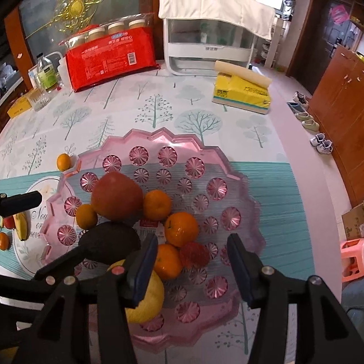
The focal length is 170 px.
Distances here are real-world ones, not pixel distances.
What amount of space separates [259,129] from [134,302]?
0.376 m

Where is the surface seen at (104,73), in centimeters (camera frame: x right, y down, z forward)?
(-24.6, -34.3, 41.6)

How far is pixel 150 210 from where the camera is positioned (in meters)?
0.212

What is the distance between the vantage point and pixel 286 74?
2167mm

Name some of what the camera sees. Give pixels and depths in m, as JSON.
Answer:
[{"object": "tablecloth", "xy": [163, 118], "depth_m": 0.348}, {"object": "pink tray", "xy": [236, 173], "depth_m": 0.199}]

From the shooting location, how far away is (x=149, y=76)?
17.82 inches

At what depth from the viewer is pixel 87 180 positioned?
0.223m

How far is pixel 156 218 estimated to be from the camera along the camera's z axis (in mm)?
218

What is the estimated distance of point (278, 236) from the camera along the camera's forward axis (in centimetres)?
22.4

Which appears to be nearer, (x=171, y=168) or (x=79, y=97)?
(x=171, y=168)

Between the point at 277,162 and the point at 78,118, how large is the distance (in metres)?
0.478

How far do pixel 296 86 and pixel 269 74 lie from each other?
480 millimetres

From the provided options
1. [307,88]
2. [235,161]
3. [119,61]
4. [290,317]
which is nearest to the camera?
[290,317]

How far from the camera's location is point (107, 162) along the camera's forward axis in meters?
0.235

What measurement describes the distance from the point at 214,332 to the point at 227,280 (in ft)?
0.312

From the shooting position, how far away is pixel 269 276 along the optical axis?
66 millimetres

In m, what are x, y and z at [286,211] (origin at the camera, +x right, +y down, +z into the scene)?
(0.173, 0.046, 0.244)

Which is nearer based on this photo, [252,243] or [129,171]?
[252,243]
